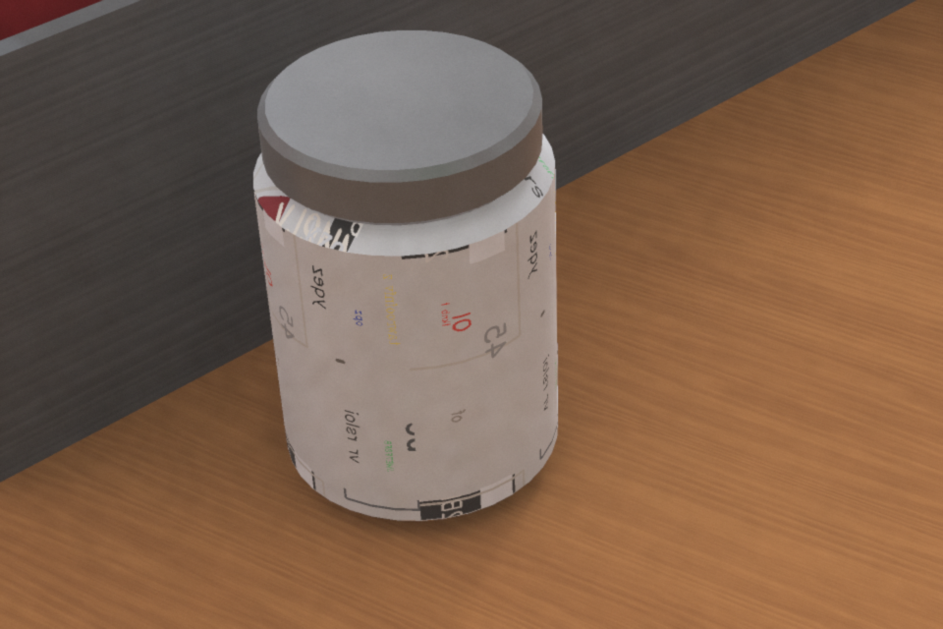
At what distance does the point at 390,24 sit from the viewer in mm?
516

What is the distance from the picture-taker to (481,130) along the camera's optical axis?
424 millimetres

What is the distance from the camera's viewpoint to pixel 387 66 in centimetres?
44.9

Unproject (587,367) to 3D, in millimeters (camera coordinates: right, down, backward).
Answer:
(33, 15, -527)

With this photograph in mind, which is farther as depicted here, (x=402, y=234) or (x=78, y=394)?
(x=78, y=394)

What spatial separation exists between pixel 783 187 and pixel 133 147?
0.22 m

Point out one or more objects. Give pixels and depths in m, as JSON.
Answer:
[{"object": "jar", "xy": [411, 271], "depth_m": 0.424}]

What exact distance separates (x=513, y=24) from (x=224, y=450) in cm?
15.3

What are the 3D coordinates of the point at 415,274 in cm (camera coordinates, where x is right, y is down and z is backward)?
(-1.3, -0.9, -42.4)

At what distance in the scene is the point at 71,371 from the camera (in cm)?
49.6

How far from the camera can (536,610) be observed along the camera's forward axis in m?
0.45

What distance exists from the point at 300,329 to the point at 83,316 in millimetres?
75

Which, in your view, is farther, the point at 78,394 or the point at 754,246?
the point at 754,246

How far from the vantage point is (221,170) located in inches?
19.67

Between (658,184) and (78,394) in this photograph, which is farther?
(658,184)

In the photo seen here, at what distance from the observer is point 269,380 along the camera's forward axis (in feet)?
1.73

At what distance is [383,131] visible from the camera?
0.42 meters

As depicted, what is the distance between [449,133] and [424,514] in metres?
0.10
